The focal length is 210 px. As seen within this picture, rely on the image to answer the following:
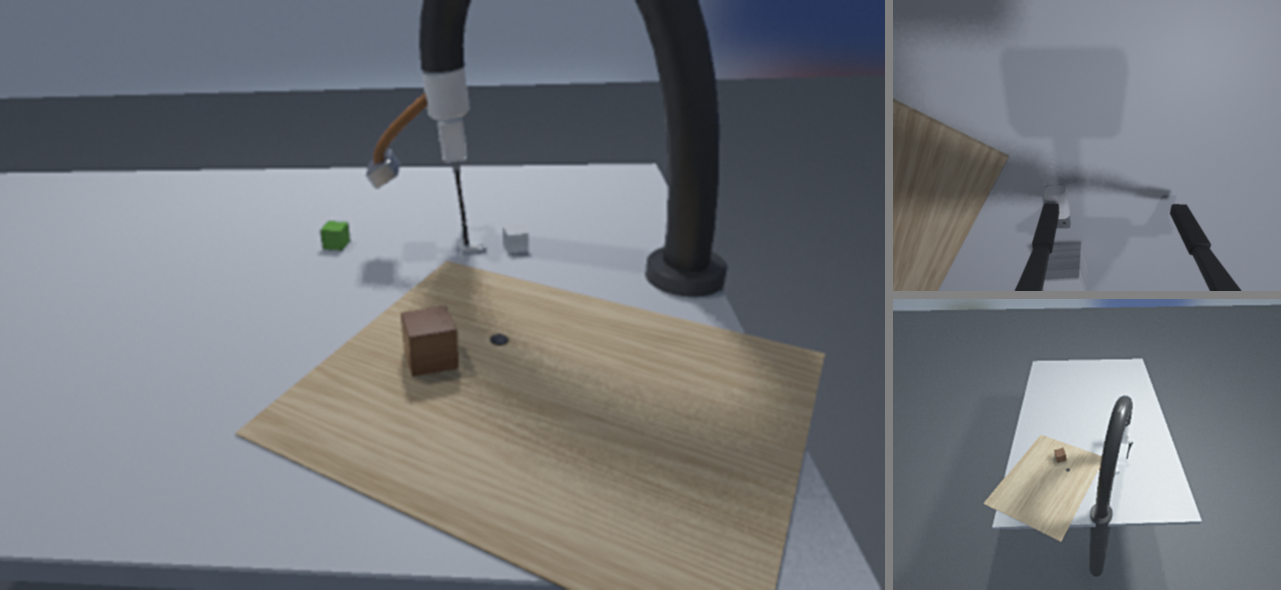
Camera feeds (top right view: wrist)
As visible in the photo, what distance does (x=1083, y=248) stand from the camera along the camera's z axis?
0.530 ft

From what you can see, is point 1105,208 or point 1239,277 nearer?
point 1105,208

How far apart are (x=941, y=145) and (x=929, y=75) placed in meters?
0.04

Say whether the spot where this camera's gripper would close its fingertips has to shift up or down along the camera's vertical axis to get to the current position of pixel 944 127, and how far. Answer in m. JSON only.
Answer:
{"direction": "up", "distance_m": 0.046}

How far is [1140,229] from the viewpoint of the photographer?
5.83 inches

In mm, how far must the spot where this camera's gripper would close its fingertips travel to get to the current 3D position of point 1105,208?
18

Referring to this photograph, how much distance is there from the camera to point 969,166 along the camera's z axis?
0.12m

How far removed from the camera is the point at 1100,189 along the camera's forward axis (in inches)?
5.13

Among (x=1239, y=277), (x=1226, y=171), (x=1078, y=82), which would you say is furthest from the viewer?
(x=1239, y=277)

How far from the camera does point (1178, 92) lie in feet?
0.32

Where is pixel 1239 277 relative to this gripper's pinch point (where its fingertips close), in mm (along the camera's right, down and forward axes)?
(113, 75, 55)

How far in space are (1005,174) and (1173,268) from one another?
154mm

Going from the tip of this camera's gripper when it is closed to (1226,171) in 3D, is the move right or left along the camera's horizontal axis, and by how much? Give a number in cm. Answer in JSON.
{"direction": "right", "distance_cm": 6.5}

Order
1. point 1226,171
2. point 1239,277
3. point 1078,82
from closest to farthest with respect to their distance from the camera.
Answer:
point 1078,82 → point 1226,171 → point 1239,277

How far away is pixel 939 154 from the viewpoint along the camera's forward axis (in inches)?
4.60

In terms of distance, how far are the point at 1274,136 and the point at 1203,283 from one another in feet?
0.48

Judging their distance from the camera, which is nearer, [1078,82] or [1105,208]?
[1078,82]

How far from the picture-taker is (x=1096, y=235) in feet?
0.50

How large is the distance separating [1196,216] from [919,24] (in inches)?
7.16

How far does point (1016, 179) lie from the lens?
0.13 metres

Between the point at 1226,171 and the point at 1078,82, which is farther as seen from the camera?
the point at 1226,171

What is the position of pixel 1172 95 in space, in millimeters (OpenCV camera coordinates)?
(41, -24, 99)

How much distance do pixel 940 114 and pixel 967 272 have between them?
0.15 metres

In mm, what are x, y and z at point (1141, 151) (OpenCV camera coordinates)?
(30, 4, 115)

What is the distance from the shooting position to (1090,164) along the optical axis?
12.1 centimetres

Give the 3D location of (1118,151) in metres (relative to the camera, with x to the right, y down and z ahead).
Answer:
(0.018, 0.004, 0.116)

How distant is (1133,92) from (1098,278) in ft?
0.54
